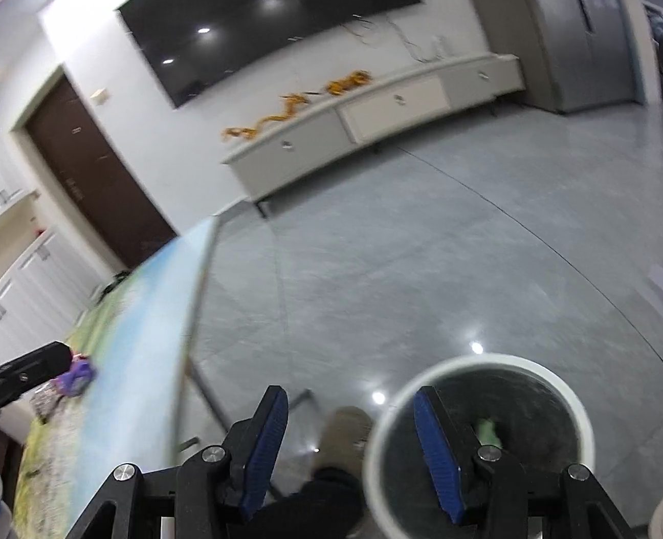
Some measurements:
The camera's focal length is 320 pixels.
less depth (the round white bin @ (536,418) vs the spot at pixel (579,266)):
The round white bin @ (536,418)
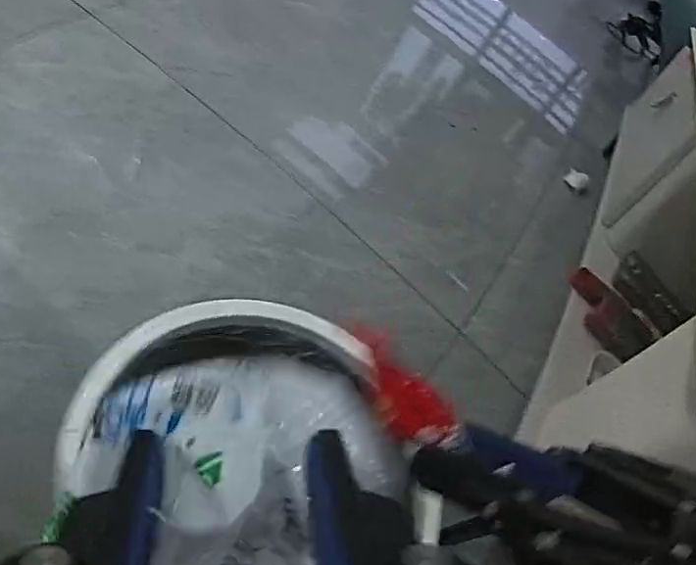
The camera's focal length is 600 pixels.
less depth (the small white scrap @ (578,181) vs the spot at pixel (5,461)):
The spot at pixel (5,461)
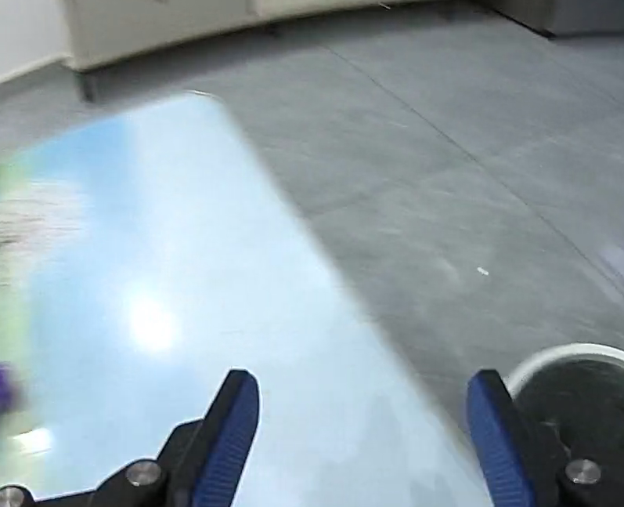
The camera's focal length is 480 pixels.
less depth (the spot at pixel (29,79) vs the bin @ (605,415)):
The bin @ (605,415)
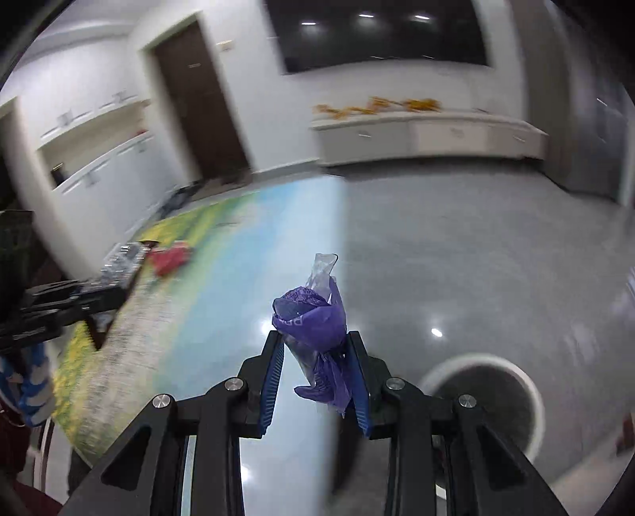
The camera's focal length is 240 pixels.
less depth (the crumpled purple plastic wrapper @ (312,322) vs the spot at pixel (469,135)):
The crumpled purple plastic wrapper @ (312,322)
